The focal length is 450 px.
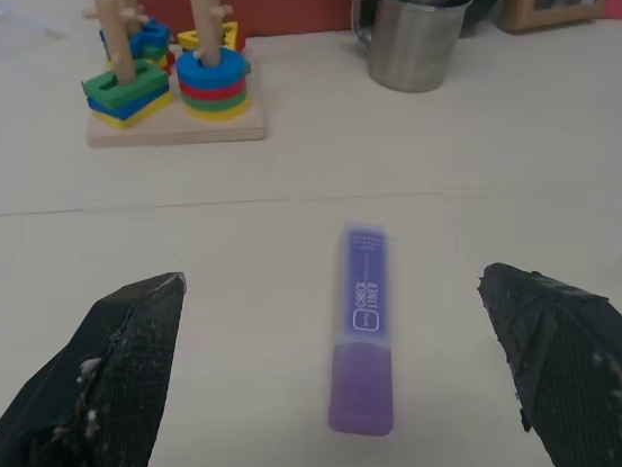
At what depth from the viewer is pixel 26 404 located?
0.059 metres

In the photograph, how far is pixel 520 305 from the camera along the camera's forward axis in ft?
0.288

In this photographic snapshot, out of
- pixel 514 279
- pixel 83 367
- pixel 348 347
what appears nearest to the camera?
pixel 83 367

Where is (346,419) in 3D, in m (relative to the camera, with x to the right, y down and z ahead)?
(0.015, 0.075, 0.179)

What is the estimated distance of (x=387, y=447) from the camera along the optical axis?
18.6 cm

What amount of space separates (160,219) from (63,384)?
0.225 m

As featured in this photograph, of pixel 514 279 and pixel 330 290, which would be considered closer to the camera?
pixel 514 279

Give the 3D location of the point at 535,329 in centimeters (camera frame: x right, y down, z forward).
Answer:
(4.1, 1.7, 8.2)

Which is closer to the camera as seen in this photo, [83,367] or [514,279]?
[83,367]

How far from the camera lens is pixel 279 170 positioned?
1.036 ft

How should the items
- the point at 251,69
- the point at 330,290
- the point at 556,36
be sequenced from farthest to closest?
the point at 556,36, the point at 251,69, the point at 330,290

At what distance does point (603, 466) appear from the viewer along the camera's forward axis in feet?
0.212

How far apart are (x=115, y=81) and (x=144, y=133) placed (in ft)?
0.145

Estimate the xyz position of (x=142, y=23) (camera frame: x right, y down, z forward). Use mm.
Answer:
(-129, -162, 345)

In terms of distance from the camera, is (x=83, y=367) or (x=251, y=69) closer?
(x=83, y=367)

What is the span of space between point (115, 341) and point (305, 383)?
150 millimetres

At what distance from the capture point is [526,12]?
500 millimetres

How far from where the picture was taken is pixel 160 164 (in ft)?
1.025

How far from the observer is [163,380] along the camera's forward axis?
8.6 cm

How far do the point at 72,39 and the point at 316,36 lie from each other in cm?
24.3

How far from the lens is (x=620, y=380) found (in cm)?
6.2

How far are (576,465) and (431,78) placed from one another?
1.227ft

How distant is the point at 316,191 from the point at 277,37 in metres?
0.240
